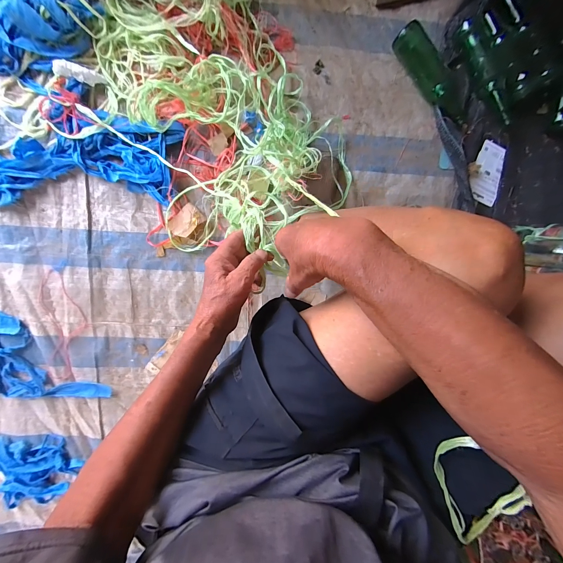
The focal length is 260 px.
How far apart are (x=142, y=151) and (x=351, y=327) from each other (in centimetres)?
67.9

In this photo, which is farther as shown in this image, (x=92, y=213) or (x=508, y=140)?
(x=508, y=140)

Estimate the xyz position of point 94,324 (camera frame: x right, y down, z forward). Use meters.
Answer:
(-0.516, 0.119, 0.723)

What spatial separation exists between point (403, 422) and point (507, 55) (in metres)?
0.998

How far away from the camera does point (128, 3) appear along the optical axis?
2.121ft

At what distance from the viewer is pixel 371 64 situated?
28.30 inches

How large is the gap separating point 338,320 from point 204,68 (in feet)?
2.308

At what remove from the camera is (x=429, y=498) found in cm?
31.7

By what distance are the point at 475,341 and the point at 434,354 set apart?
27 millimetres

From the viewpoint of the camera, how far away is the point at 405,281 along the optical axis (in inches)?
8.13

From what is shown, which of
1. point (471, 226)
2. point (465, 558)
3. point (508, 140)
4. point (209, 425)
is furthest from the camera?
point (508, 140)

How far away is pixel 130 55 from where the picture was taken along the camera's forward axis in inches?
25.78

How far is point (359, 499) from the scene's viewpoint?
26.6 cm

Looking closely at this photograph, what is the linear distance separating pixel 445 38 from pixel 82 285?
3.987ft

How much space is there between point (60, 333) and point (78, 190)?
1.293 feet

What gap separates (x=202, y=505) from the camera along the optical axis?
0.258 meters

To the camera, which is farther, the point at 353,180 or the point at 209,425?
the point at 353,180

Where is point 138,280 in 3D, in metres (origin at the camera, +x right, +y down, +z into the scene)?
(-0.390, -0.002, 0.717)

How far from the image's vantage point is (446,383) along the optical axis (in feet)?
0.627

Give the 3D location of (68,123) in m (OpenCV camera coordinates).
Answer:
(-0.524, -0.390, 0.647)

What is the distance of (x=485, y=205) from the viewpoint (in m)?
0.784

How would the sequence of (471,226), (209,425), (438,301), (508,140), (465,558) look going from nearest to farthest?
(438,301) < (471,226) < (209,425) < (465,558) < (508,140)

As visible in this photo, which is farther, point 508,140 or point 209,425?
point 508,140
